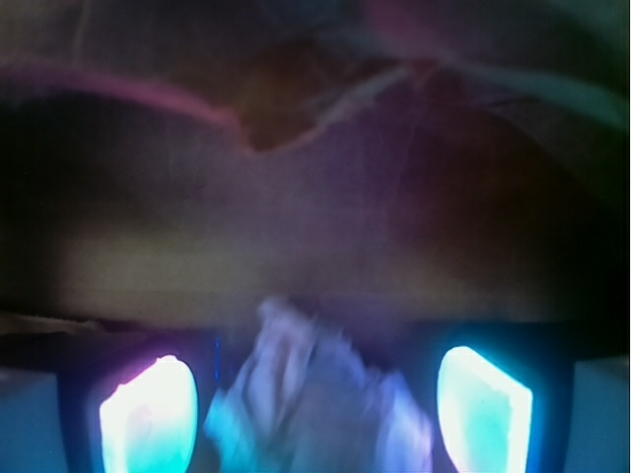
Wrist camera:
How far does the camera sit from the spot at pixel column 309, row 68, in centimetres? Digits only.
9.5
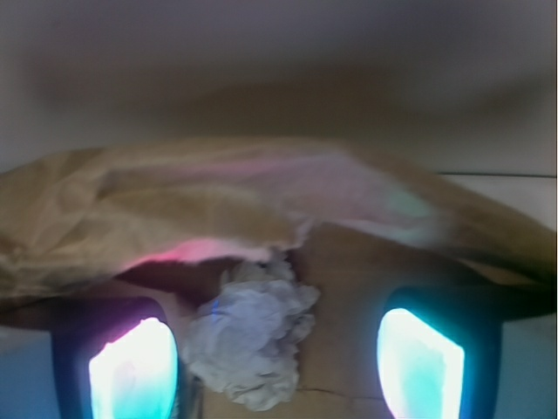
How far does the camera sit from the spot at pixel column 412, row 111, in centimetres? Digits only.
14.1
